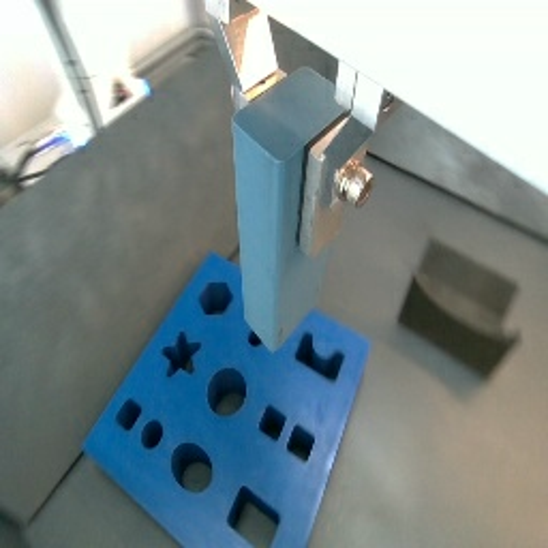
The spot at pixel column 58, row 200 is 146 millimeters above the tabletop.
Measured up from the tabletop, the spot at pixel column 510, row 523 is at 0 millimeters.
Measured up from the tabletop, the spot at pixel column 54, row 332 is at 81 millimeters.
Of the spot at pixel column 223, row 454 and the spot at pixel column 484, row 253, the spot at pixel column 223, row 454 is higher.
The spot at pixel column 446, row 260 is 27 millimeters above the tabletop.
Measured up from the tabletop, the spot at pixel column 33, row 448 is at 36 millimeters.
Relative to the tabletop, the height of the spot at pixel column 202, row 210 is 55 millimeters.
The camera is 390 millimeters above the tabletop.
